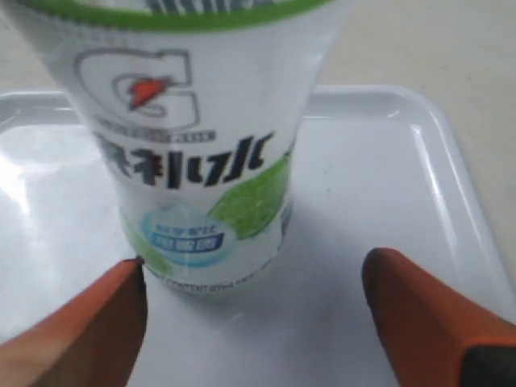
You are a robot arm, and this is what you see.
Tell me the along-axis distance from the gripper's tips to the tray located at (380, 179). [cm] 9 centimetres
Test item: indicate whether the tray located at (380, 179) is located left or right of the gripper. right
